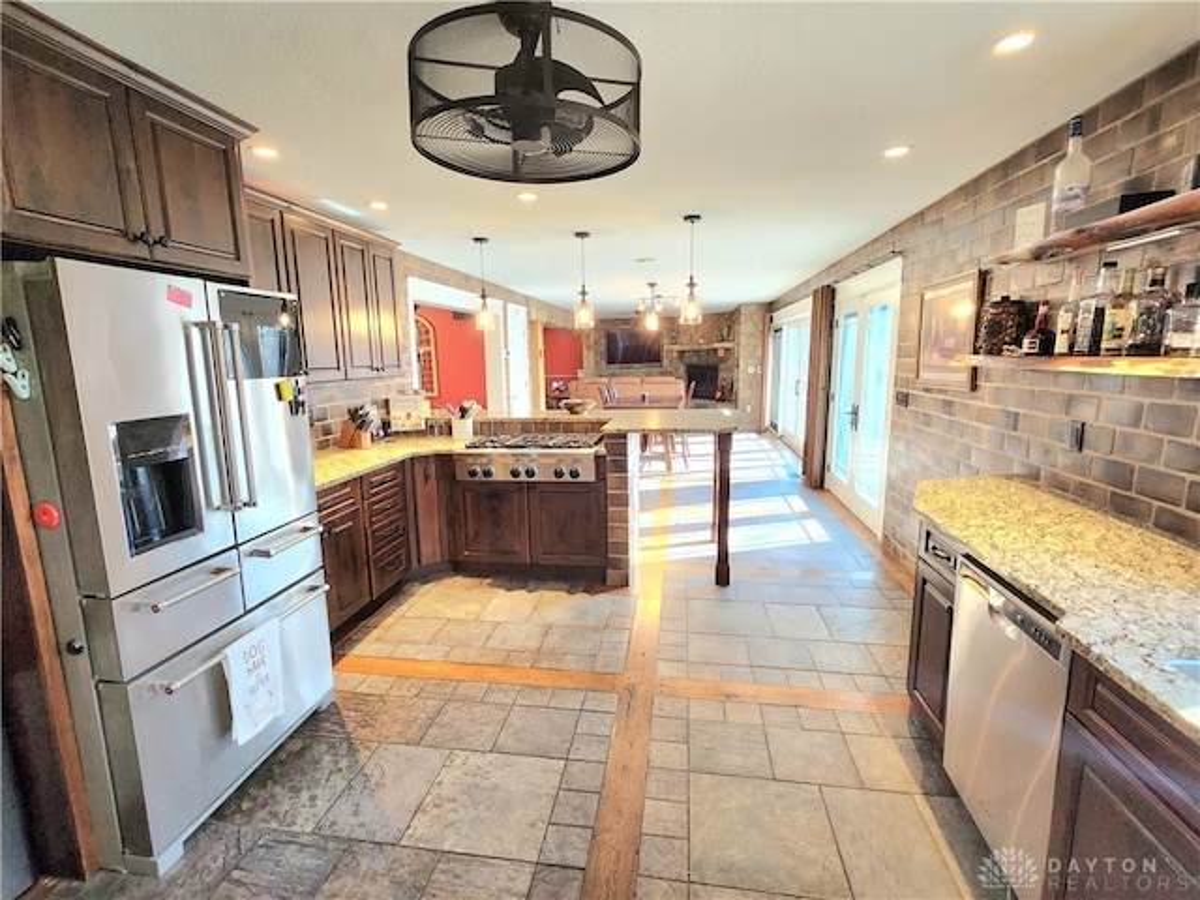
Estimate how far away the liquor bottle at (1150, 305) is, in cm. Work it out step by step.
Endpoints: (1163, 266), (1139, 356)
True size ≈ 26.3 cm
Apparent size = √((1163 - 1139)² + (356 - 266)²) = 93 px
Focal length ≈ 550 px
Distance from the camera = focal length · true size / apparent size = 550 · 26.3 / 93 = 155.5 cm
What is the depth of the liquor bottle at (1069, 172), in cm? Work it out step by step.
Endpoints: (1076, 115), (1064, 227)
True size ≈ 39.4 cm
Apparent size = √((1076 - 1064)² + (227 - 115)²) = 113 px
Distance from the camera = focal length · true size / apparent size = 550 · 39.4 / 113 = 191.8 cm
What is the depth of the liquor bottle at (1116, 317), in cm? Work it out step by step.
Endpoints: (1124, 268), (1113, 355)
True size ≈ 26.7 cm
Apparent size = √((1124 - 1113)² + (355 - 268)²) = 88 px
Distance from the camera = focal length · true size / apparent size = 550 · 26.7 / 88 = 166.9 cm
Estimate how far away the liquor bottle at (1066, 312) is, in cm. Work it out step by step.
Endpoints: (1075, 269), (1064, 355)
True size ≈ 30.2 cm
Apparent size = √((1075 - 1064)² + (355 - 269)²) = 87 px
Distance from the camera = focal length · true size / apparent size = 550 · 30.2 / 87 = 190.9 cm
